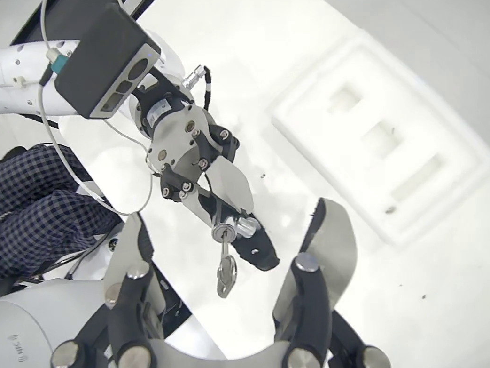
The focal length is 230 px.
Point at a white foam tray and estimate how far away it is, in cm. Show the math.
Position in the image: (388, 144)
Edge pixels: (315, 66), (451, 209)
Span in the image = √((451 - 315)² + (209 - 66)²) = 197 px
Real span ≈ 31.6 cm
Distance from the camera = focal length × real span / span in the image = 230 × 31.6 / 197 = 36.9 cm
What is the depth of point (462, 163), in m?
0.318
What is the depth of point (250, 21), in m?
0.429
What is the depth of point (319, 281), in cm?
8.0
